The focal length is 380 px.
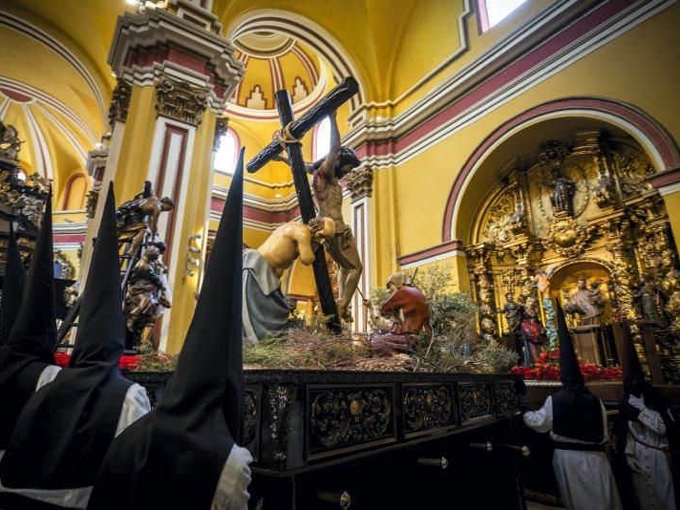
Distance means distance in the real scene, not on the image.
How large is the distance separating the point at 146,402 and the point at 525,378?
6.00m

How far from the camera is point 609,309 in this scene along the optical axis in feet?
23.8

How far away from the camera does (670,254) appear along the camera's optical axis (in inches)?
235

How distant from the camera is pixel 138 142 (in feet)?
19.5

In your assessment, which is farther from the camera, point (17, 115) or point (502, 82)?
point (17, 115)

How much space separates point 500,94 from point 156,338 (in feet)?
25.9

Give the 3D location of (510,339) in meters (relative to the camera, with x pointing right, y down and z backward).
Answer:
(3.41, 1.70, -7.74)

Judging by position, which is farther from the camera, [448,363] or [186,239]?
[186,239]

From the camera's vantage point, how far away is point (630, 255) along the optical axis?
7035mm

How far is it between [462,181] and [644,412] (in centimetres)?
565

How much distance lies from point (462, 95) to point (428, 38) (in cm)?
234

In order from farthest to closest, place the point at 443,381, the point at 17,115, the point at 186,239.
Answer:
the point at 17,115, the point at 186,239, the point at 443,381

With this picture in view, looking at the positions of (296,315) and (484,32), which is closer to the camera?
(296,315)

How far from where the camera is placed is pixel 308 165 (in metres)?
3.77

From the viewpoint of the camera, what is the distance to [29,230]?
11.3 m

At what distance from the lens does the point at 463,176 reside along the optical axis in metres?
8.45

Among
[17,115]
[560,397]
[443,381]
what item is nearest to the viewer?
[443,381]

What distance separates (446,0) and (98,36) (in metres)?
8.88

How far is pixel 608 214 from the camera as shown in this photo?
23.7 feet

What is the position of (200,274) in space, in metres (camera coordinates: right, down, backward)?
(-2.20, 0.31, -5.87)

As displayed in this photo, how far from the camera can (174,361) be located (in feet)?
6.82

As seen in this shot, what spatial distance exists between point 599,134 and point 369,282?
5457mm

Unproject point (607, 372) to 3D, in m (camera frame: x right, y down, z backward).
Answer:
(3.77, 1.67, -5.51)
